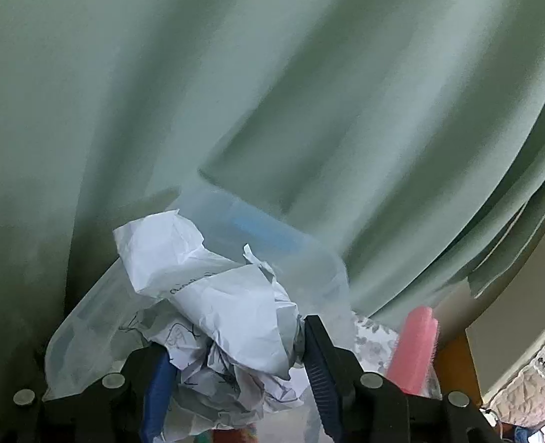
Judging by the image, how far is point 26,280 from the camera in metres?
0.258

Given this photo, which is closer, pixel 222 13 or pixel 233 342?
pixel 233 342

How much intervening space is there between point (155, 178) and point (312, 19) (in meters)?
0.281

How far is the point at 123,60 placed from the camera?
0.245 m

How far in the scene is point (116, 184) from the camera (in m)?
0.353

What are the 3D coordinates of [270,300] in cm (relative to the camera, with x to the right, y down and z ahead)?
(-0.1, 2.8, 10.5)

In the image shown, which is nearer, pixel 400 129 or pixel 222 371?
pixel 222 371

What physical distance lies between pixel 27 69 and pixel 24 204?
13.1 centimetres

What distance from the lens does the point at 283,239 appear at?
373 mm

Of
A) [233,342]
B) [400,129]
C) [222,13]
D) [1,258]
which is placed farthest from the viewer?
[400,129]

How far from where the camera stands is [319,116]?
0.369 metres

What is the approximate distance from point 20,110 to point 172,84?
0.175 meters

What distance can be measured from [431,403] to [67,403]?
0.326 feet

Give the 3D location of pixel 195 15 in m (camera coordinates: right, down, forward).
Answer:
(-0.073, -0.218, 0.260)

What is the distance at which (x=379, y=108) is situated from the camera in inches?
13.79

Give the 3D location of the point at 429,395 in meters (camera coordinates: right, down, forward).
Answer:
(0.321, 0.328, 0.470)

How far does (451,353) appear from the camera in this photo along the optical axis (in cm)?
53.0

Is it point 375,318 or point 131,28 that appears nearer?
point 131,28

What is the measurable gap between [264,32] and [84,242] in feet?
1.216

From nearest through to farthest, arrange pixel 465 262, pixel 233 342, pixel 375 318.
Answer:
pixel 233 342 < pixel 465 262 < pixel 375 318

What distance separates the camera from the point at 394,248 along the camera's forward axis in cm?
45.8

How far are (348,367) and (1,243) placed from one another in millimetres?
297

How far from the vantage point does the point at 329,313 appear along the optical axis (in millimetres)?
301
